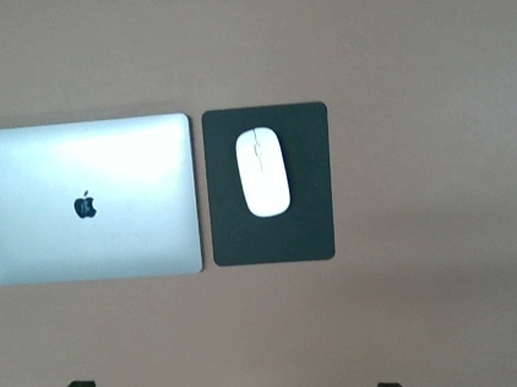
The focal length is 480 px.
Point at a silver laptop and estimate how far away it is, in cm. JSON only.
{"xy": [81, 201], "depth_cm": 63.4}
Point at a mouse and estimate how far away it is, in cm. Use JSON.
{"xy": [257, 148], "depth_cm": 60.4}
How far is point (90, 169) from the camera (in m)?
0.627
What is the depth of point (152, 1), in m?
0.602
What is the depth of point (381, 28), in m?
0.597
